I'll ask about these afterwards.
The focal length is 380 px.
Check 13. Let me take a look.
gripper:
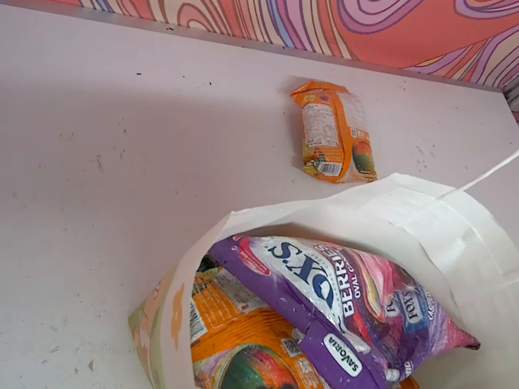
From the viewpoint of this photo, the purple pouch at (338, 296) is 22.3 centimetres away.
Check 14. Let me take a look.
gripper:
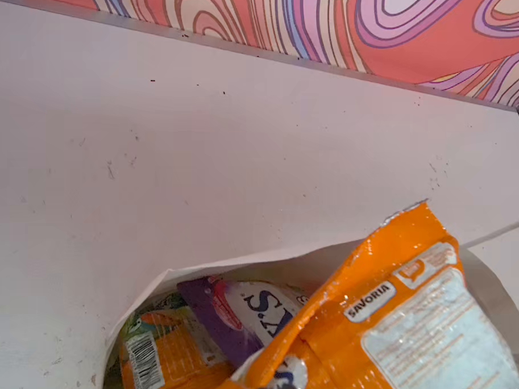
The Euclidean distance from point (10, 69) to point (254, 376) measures 45.9 centimetres.
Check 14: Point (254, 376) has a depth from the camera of 13.1 centimetres.
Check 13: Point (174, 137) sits 48.8 centimetres from the camera.
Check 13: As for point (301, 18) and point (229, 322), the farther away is point (301, 18).
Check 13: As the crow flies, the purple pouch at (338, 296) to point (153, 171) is 30.3 centimetres.
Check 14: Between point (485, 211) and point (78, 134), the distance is 62.5 centimetres.
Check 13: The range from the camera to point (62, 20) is 50.4 centimetres.
